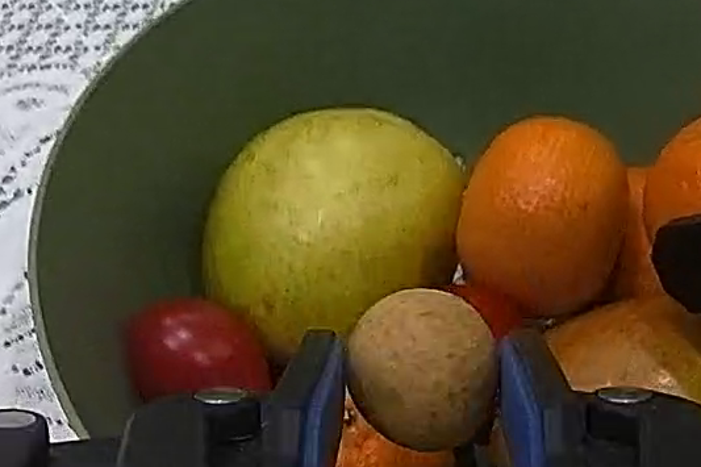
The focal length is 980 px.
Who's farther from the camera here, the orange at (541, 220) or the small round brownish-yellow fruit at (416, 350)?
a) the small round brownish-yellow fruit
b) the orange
b
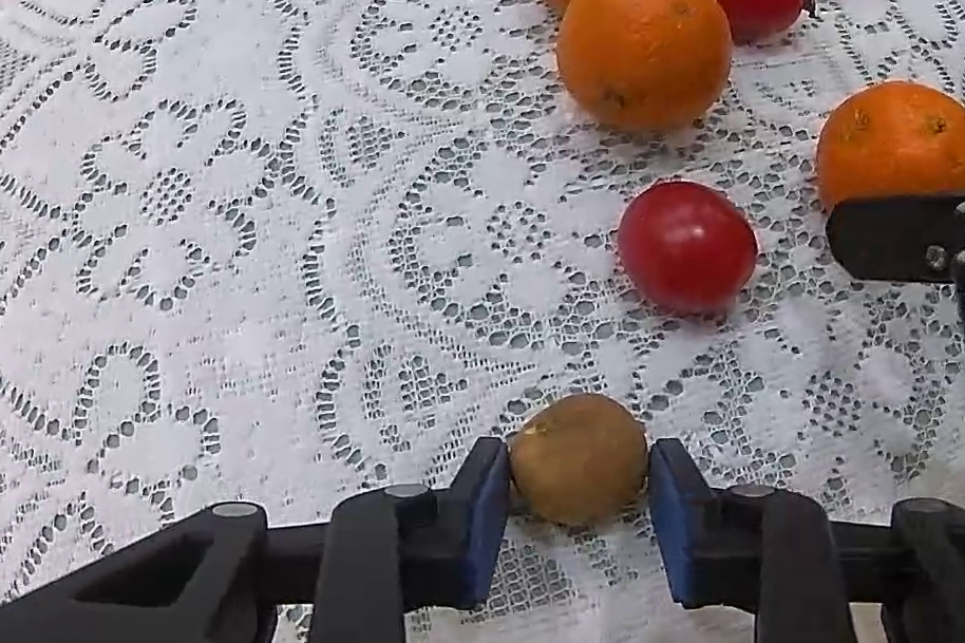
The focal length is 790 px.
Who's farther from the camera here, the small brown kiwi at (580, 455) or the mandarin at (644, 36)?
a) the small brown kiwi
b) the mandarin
b
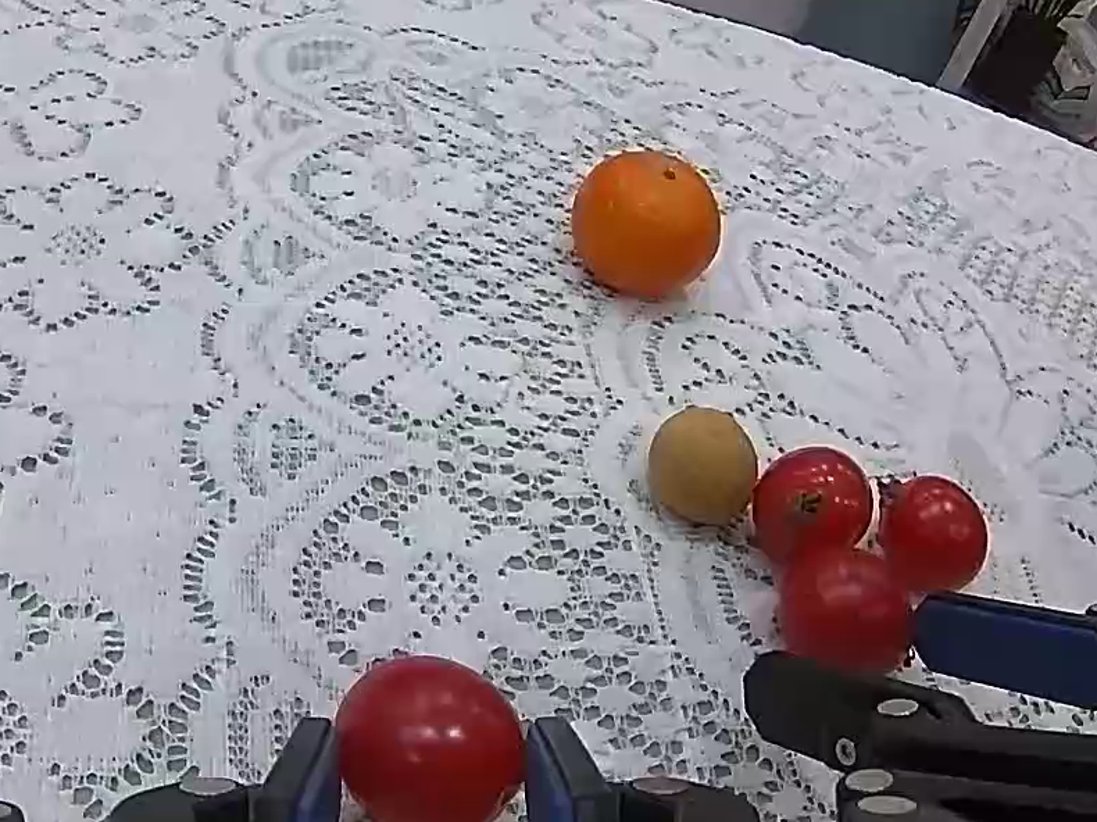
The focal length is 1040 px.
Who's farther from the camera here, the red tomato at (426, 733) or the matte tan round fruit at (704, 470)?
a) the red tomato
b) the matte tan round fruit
b
